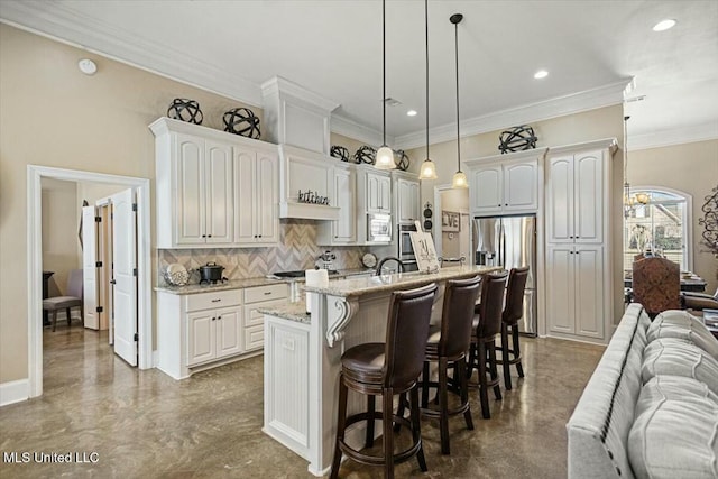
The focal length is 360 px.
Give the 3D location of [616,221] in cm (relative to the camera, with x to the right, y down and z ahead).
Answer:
(342, -24, 485)

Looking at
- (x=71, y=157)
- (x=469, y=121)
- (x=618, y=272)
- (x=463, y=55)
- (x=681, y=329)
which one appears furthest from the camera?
(x=469, y=121)

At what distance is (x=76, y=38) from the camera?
3.35 meters

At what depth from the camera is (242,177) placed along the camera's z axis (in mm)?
4332

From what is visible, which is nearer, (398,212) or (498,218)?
(498,218)

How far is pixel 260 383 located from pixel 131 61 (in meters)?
3.49

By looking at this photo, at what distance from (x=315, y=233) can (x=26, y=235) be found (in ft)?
11.0

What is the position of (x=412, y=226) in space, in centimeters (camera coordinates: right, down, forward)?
(100, -25, 684)

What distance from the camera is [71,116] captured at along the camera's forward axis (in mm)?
3365

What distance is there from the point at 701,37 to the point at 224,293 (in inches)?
219

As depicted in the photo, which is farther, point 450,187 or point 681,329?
point 450,187

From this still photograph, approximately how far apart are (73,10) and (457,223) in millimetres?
6718

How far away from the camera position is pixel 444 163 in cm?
648

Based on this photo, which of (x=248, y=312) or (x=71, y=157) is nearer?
(x=71, y=157)

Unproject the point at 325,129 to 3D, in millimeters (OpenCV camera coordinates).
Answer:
(-480, -1593, 5289)

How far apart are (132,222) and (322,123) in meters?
2.75

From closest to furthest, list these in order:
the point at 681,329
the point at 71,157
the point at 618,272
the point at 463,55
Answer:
the point at 681,329 < the point at 71,157 < the point at 463,55 < the point at 618,272

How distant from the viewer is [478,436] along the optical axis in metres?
2.50

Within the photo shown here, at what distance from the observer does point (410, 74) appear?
4.50 m

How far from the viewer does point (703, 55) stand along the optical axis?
13.3ft

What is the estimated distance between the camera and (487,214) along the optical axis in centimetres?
557

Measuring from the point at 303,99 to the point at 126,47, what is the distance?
2022 millimetres

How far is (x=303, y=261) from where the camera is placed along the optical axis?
17.9ft
